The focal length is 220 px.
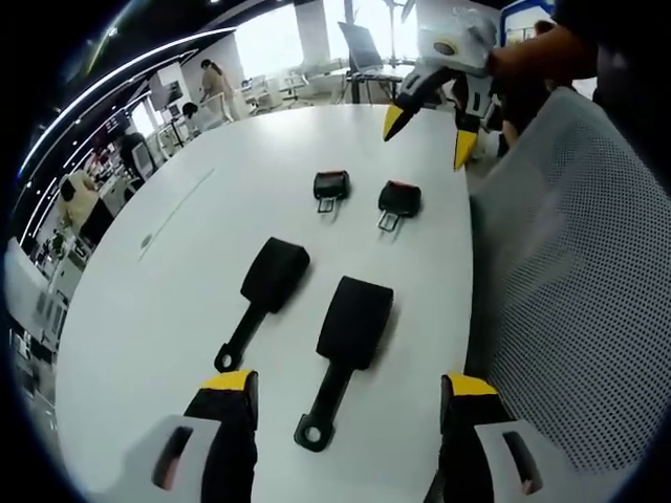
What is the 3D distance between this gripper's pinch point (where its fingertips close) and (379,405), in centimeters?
8.2

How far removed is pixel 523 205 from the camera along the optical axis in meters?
0.190

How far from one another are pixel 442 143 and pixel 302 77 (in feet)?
12.296

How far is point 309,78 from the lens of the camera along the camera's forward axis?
8.564ft

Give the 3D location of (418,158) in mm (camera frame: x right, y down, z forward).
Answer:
(137, -197, 359)

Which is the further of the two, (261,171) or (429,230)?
(261,171)

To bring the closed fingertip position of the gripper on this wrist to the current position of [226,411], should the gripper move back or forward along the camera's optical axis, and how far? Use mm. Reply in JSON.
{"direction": "back", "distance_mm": 52}

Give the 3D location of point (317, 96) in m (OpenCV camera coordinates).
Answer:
(-0.446, -2.791, 2.883)

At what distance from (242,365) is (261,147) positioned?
1.613 ft

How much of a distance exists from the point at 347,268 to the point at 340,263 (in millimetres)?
11

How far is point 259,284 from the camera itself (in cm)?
21.4

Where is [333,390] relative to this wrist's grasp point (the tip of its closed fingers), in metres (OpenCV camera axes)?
(-0.012, 0.048, 0.054)

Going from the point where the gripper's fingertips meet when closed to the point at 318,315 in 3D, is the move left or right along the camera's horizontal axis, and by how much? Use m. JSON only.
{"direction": "left", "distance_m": 0.029}

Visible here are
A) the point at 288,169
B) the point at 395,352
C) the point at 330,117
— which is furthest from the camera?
the point at 330,117

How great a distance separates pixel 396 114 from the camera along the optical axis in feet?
0.673

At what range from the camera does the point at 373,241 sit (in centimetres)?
26.0

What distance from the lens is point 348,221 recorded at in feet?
0.926

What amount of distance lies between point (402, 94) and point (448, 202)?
0.164 meters

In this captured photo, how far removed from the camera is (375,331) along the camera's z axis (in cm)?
17.9

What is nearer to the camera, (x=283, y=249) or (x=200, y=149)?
(x=283, y=249)

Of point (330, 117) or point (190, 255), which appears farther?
point (330, 117)

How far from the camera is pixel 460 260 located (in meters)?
0.234

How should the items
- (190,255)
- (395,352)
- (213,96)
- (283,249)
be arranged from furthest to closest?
(213,96)
(190,255)
(283,249)
(395,352)

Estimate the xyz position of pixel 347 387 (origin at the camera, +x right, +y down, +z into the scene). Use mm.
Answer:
(3, 107, 175)

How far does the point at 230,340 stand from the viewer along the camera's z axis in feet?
0.658

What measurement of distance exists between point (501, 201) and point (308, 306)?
27.2 cm

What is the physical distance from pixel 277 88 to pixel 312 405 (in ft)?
14.265
